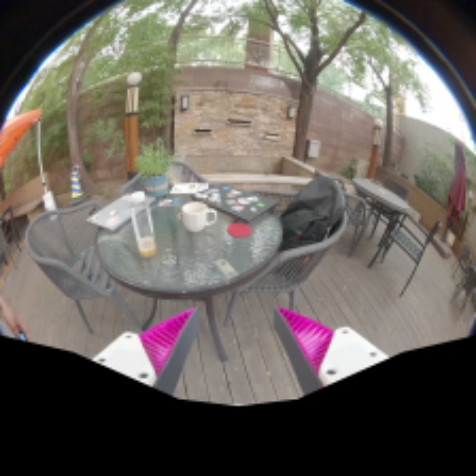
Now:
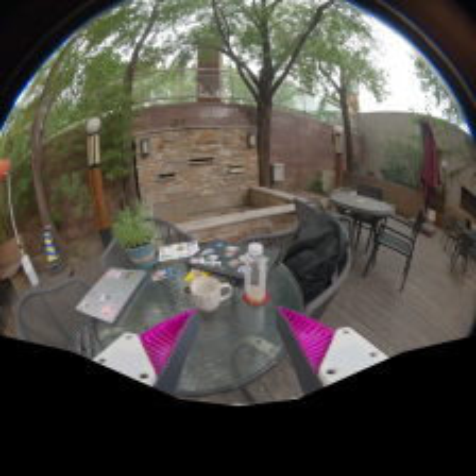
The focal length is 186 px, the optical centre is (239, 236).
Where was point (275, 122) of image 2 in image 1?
[318, 100]
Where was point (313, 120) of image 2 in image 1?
[357, 108]
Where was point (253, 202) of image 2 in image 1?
[284, 172]
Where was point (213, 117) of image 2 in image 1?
[256, 85]
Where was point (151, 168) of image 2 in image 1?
[188, 122]
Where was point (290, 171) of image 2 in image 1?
[325, 150]
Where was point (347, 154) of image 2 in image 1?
[385, 150]
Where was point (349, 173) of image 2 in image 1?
[384, 168]
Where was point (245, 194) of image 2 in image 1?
[277, 162]
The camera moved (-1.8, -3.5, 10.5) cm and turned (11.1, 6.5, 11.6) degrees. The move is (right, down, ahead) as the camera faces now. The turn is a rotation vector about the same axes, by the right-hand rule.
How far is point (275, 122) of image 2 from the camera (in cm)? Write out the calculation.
Match in image 1: (318, 100)
Lens distortion: too large to triangulate
Depth by eye ≈ 369.8 cm
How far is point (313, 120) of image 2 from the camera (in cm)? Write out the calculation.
Match in image 1: (357, 108)
Lens distortion: too large to triangulate
Depth by eye ≈ 412.0 cm
